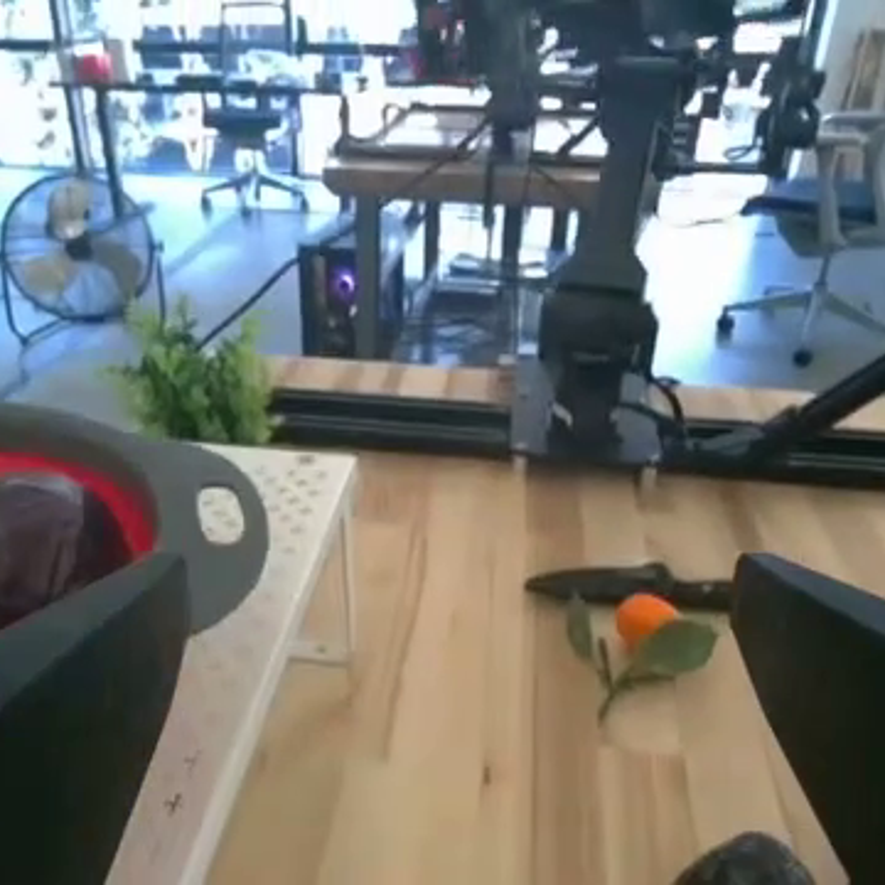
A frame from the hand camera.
**Question:** Measure the width of the fan from the image.
**Answer:** 1.9 ft

**Question:** Range to the fan?
**Answer:** 9.9 ft

**Question:** Work out how far the black-handled knife is from the camera's viewpoint.
**Answer:** 1.7 ft

